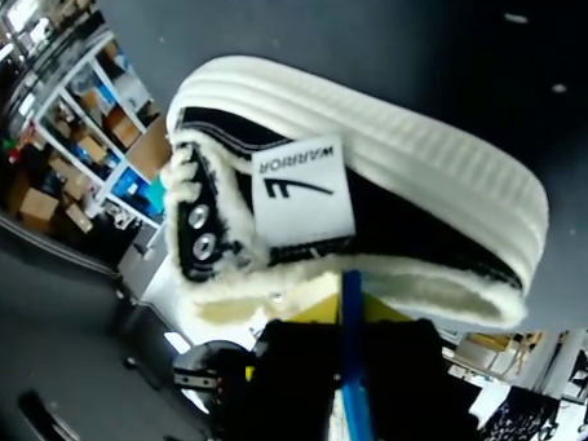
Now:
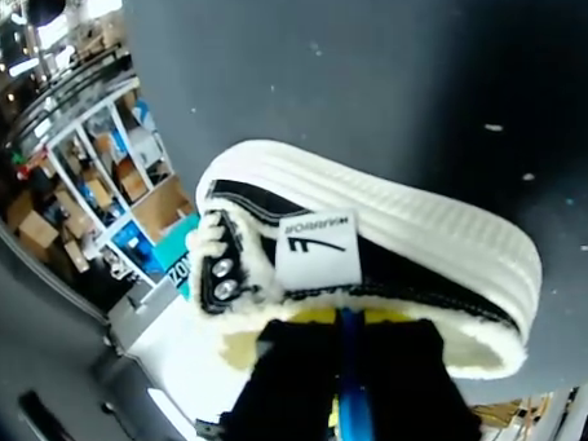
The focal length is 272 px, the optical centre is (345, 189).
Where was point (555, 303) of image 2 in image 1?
[570, 244]
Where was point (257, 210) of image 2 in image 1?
[231, 140]
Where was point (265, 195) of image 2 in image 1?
[238, 123]
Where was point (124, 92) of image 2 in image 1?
[104, 44]
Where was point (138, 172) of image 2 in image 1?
[129, 118]
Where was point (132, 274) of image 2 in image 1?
[135, 221]
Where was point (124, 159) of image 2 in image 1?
[113, 109]
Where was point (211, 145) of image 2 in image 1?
[185, 74]
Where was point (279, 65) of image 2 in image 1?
out of view
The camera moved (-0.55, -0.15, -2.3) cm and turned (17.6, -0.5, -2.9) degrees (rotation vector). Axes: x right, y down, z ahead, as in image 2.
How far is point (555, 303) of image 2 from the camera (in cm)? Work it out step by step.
Match in image 1: (570, 244)
Lens distortion: too large to triangulate
Depth ≈ 10.5 cm
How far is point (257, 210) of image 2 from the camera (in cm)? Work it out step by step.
Match in image 1: (231, 140)
Lens distortion: too large to triangulate
Depth ≈ 14.1 cm
